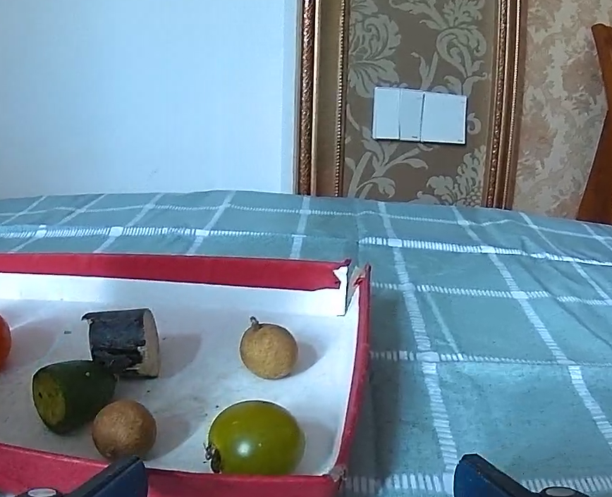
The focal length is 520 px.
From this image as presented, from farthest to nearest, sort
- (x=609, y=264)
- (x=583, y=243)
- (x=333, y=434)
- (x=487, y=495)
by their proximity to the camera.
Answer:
(x=583, y=243), (x=609, y=264), (x=333, y=434), (x=487, y=495)

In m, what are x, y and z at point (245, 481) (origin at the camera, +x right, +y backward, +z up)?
(-0.018, -0.148, -0.070)

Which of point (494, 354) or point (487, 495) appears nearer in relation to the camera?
point (487, 495)

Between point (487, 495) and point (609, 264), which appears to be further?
point (609, 264)

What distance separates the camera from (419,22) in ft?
2.73

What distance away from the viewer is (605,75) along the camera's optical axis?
0.94 metres

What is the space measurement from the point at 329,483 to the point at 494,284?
0.30 m

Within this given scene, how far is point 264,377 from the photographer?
0.844 ft

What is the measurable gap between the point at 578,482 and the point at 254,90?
0.83 meters

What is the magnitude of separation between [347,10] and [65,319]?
2.258 ft

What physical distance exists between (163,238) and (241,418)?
12.85 inches

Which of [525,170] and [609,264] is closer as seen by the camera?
[609,264]

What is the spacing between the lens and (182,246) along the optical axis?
468 millimetres

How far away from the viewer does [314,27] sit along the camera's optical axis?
789 millimetres

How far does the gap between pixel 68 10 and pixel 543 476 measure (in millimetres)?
934

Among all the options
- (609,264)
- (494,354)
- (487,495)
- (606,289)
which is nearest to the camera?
(487,495)

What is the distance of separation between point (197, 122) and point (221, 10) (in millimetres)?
204

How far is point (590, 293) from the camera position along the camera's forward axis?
0.40m

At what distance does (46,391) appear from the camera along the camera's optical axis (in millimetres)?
209

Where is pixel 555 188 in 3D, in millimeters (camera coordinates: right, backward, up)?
(533, -1044, 145)

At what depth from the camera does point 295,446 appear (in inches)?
7.13

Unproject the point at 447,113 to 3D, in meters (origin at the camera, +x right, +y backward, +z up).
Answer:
(0.245, -0.888, 0.242)

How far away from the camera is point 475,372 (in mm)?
277
